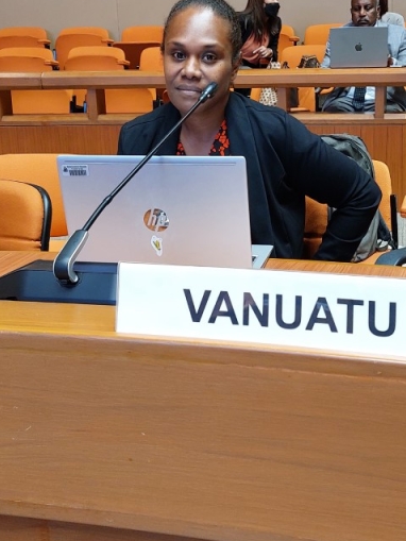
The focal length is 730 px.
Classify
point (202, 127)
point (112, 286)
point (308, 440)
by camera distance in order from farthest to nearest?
point (202, 127), point (112, 286), point (308, 440)

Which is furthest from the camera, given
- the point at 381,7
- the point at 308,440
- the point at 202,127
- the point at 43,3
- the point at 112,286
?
the point at 43,3

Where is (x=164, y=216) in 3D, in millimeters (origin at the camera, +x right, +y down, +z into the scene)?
(-53, -76, 1022)

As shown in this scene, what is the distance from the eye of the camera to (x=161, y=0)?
6.24 m

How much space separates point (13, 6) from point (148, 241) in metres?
6.04

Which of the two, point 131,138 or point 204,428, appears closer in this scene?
point 204,428

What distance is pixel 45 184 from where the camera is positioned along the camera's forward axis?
2301mm

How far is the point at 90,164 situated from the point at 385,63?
249 cm

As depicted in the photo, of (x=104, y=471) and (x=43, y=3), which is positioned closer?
(x=104, y=471)

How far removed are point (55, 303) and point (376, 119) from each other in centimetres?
258

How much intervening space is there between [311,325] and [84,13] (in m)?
6.31

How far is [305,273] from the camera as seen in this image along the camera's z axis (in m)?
0.61

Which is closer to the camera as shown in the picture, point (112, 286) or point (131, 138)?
point (112, 286)

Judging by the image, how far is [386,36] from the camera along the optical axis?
124 inches

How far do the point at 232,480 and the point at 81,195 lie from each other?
0.56 metres

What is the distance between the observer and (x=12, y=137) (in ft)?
11.1

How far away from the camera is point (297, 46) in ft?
16.8

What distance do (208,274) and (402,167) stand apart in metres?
2.77

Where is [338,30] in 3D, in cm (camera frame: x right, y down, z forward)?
(62, -110, 324)

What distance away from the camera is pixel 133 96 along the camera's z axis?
13.6 feet

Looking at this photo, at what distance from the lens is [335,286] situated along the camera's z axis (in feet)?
1.94

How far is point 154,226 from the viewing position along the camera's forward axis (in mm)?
1033

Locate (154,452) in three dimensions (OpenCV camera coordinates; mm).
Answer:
(-39, 151, 646)
